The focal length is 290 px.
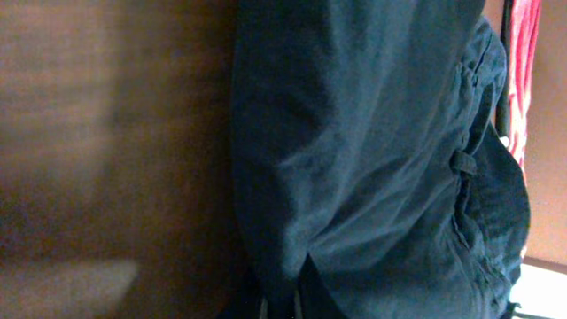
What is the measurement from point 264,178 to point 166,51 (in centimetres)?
4.6

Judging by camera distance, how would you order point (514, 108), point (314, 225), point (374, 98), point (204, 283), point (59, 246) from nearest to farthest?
point (59, 246)
point (204, 283)
point (314, 225)
point (374, 98)
point (514, 108)

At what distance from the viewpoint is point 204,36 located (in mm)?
82

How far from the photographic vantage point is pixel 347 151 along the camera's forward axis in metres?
0.128

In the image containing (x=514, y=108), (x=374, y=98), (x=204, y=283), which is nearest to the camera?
(x=204, y=283)

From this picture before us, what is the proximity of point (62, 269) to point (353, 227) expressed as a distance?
0.373 ft

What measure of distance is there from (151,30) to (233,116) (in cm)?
3.4

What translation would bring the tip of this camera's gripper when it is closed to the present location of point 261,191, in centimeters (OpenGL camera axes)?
(-0.6, 2.4, 0.3)

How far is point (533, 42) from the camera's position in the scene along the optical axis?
53.1 cm

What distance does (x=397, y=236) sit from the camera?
166 millimetres

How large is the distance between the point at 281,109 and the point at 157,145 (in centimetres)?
4.4

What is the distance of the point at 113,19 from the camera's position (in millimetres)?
64

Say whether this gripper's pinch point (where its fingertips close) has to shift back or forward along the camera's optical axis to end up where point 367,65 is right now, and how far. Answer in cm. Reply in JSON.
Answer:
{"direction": "forward", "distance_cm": 4.3}

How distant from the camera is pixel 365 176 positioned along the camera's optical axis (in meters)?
0.155

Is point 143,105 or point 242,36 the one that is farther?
point 242,36

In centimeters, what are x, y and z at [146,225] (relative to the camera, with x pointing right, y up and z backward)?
(-3.5, -1.7, -7.3)

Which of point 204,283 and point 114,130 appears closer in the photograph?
point 114,130

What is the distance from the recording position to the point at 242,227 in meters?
0.091

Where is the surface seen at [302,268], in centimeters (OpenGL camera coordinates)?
(0.5, -2.8, -7.5)

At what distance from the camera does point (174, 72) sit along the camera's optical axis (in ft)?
0.249

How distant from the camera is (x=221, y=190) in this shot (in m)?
0.089

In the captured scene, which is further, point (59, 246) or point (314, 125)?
point (314, 125)

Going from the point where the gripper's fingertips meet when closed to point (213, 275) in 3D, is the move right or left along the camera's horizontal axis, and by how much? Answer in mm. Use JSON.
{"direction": "left", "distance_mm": 21}

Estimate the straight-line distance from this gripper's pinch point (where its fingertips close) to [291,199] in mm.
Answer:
21

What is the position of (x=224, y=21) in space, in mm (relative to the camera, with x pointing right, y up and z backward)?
(-18, 42, -86)

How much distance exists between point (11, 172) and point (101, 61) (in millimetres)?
28

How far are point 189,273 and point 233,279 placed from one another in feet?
0.057
